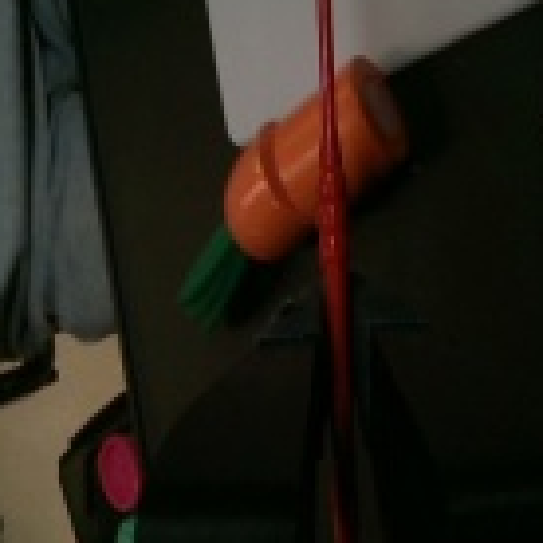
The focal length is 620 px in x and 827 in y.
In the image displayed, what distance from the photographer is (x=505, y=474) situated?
72 millimetres

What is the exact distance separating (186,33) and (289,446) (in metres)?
0.244

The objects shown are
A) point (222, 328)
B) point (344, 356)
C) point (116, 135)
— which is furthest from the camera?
point (116, 135)

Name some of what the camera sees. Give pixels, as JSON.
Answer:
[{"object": "toy carrot", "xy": [312, 163]}]

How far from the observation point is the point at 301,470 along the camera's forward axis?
0.260ft

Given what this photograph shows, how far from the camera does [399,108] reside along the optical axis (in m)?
0.226

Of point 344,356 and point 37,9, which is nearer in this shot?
point 344,356

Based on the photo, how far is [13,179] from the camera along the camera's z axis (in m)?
0.591

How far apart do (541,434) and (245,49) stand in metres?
0.223

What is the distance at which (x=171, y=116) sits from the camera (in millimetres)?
312

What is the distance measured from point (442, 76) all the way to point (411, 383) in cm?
14.7

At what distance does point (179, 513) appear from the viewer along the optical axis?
0.240ft

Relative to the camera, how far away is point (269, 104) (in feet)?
0.888

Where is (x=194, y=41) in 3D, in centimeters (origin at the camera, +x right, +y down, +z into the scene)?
(-3.7, -8.3, 29.6)

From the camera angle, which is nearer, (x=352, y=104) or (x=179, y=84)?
(x=352, y=104)

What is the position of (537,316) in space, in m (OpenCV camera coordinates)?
(0.091, 0.012, 0.207)

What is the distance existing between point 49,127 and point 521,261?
0.514 meters

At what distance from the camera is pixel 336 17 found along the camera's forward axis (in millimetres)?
245
